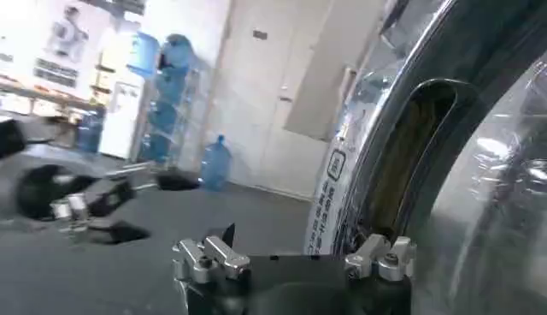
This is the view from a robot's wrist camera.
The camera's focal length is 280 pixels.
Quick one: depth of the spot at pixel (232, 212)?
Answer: 203.6 cm
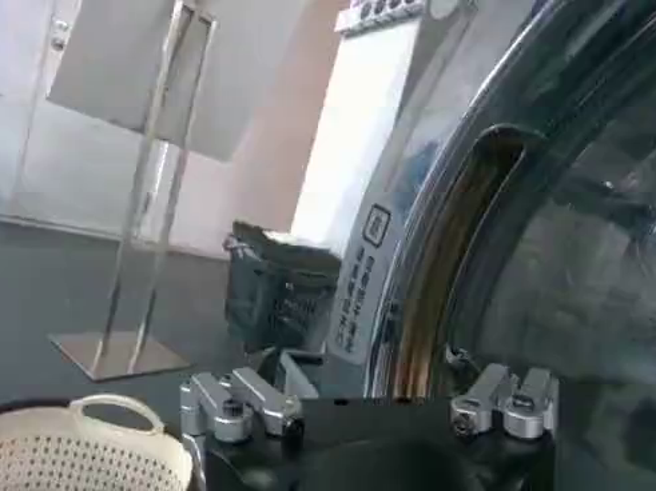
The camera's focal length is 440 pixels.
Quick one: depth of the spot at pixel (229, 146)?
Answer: 152.7 cm
